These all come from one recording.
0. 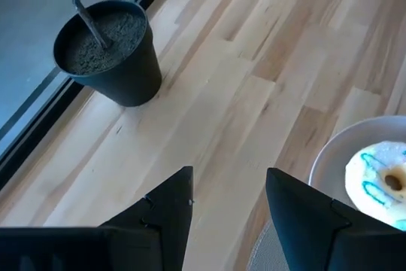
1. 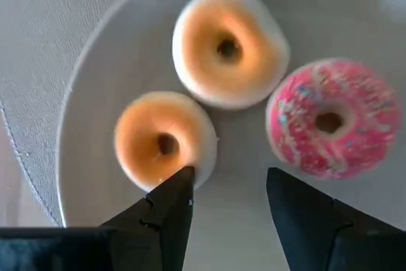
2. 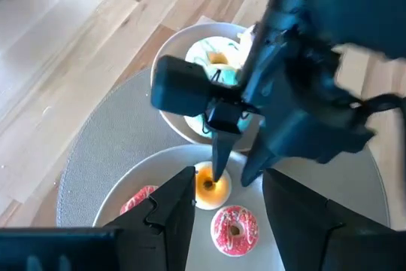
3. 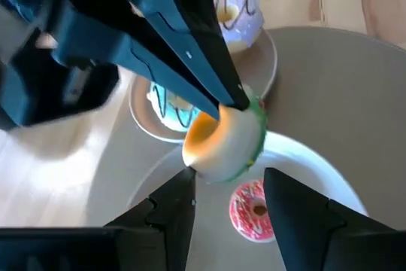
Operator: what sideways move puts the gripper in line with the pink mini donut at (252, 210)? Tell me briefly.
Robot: Maybe 22 millimeters to the right.
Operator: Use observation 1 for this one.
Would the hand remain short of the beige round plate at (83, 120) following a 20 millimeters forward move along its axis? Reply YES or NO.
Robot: YES.
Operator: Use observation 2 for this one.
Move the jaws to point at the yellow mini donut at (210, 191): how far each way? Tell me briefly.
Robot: About 12 millimeters to the left and 83 millimeters down.
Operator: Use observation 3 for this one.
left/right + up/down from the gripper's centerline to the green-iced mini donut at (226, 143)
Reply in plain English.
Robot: Needs 5 millimeters to the left and 20 millimeters up to point at the green-iced mini donut at (226, 143).
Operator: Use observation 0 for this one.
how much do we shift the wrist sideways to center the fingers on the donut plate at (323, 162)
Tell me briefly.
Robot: 115 millimeters to the right, approximately.
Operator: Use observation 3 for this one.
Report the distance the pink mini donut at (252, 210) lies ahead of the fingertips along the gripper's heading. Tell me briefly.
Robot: Approximately 66 millimeters.
